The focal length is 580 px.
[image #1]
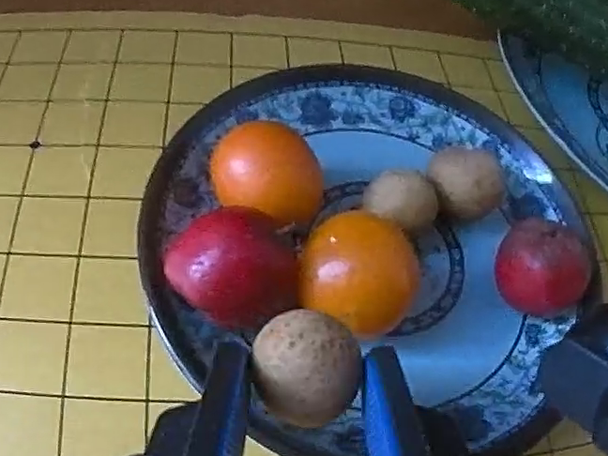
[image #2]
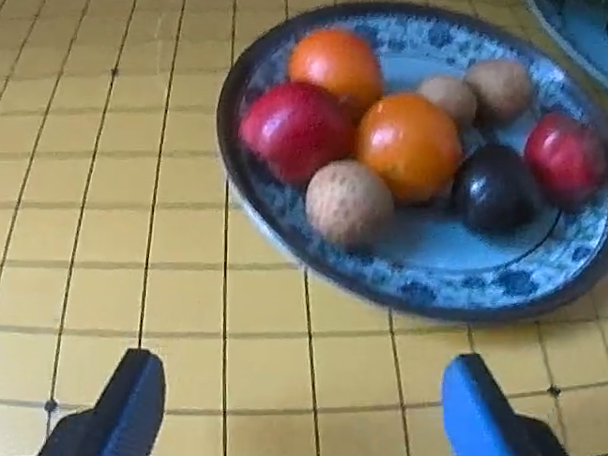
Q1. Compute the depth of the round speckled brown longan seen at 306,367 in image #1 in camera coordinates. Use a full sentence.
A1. The distance from the camera to the round speckled brown longan seen at 306,367 in image #1 is 10.9 centimetres.

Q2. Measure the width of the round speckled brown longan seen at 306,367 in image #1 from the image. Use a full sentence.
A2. To fit around the round speckled brown longan seen at 306,367 in image #1, the fingers should spread 2.2 centimetres.

